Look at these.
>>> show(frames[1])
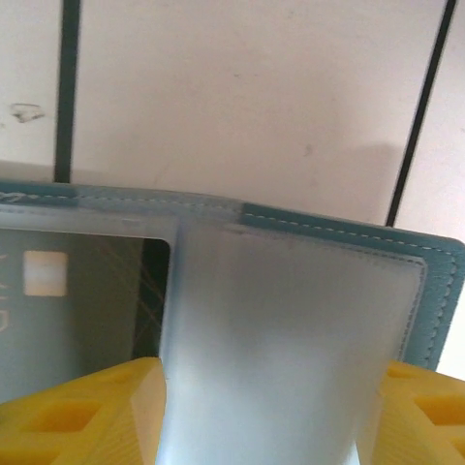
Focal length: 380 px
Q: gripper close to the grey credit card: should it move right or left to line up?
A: left
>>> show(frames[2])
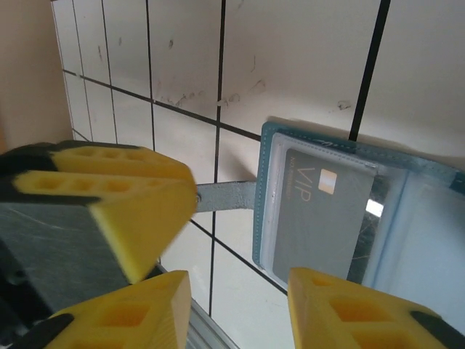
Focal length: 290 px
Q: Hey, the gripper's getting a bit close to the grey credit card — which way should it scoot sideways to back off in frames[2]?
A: left
